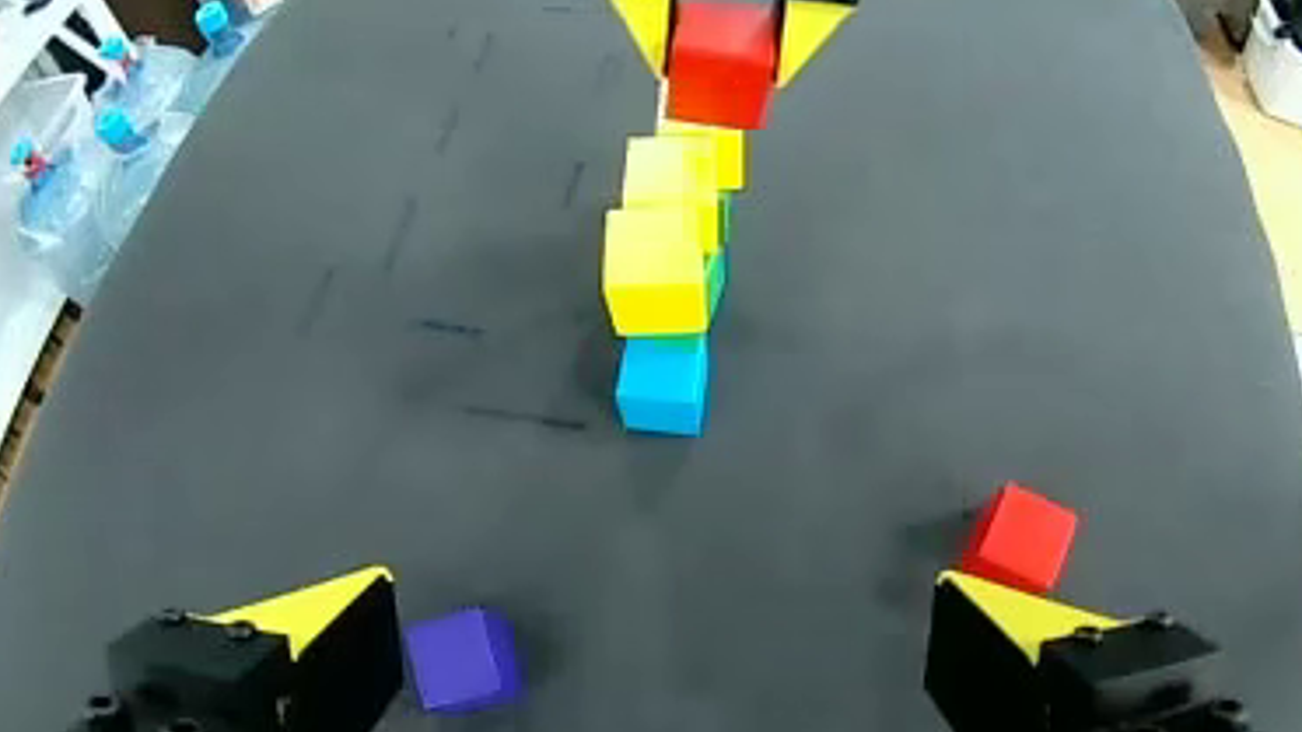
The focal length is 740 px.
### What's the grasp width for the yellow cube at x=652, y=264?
around 0.030 metres

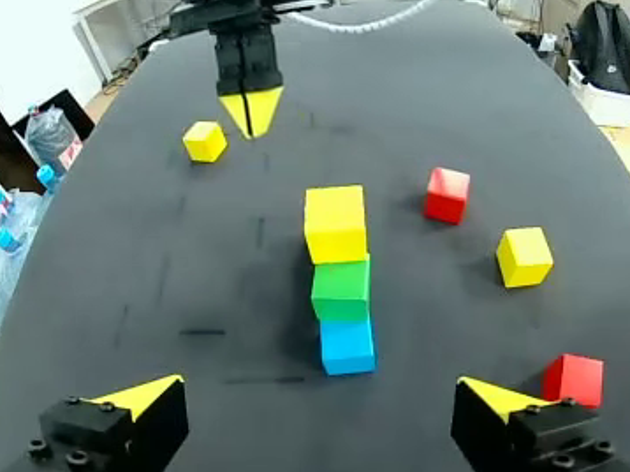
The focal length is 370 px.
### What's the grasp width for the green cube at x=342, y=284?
around 0.030 metres

